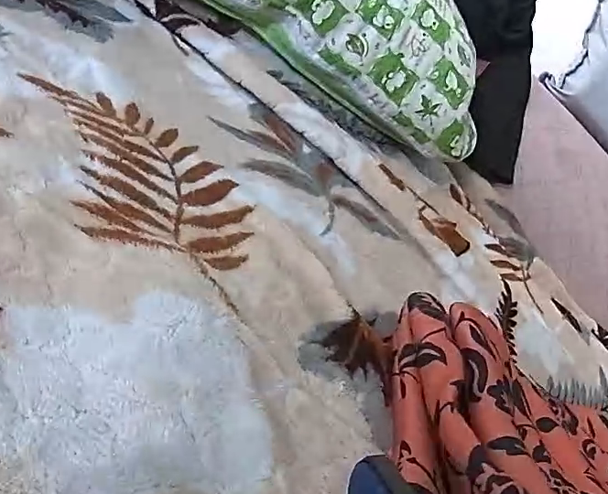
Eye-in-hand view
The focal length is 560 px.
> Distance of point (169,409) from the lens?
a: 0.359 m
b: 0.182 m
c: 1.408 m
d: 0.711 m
b
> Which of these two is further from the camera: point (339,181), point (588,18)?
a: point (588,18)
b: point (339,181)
a
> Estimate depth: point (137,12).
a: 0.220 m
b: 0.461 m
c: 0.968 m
b
